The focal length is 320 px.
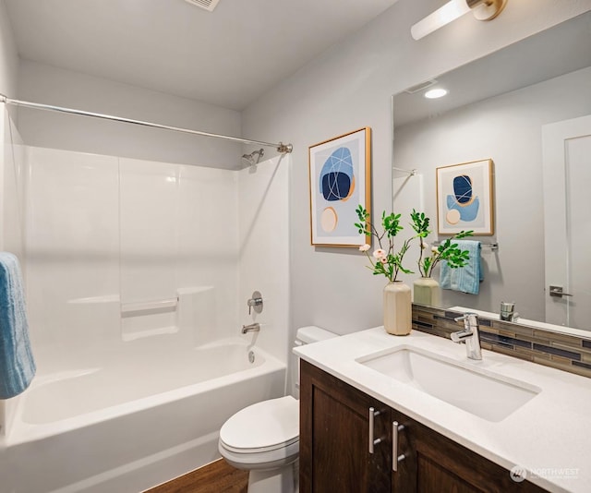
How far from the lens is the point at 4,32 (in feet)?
5.25

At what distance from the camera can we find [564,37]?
1.07m

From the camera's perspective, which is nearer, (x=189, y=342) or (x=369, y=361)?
(x=369, y=361)

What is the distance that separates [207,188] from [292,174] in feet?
3.02

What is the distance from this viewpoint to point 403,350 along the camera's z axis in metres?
1.33

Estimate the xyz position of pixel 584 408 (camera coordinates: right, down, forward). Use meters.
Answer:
(0.75, 0.42, 0.83)

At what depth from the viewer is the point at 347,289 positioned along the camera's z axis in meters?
1.85

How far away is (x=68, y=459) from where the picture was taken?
5.04ft

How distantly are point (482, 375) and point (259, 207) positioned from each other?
6.41 ft

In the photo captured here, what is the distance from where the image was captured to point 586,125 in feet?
3.40

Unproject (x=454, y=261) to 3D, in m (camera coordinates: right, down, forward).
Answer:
(0.68, 0.07, 1.38)

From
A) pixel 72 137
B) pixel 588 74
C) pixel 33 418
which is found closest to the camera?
pixel 588 74

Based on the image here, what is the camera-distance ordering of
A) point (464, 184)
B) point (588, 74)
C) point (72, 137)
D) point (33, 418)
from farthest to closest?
point (72, 137) > point (33, 418) > point (464, 184) > point (588, 74)

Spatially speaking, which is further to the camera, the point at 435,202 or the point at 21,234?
the point at 21,234

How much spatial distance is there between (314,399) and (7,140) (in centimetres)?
197

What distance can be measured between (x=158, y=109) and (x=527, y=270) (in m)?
2.73

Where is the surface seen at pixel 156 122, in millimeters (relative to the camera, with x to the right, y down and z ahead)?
(-1135, -1014, 2625)

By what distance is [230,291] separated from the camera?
2938mm

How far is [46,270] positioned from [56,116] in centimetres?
107

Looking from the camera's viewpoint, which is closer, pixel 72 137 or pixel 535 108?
pixel 535 108

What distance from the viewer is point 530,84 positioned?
116 centimetres

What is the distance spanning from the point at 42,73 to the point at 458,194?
2.73m

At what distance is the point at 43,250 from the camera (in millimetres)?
2188
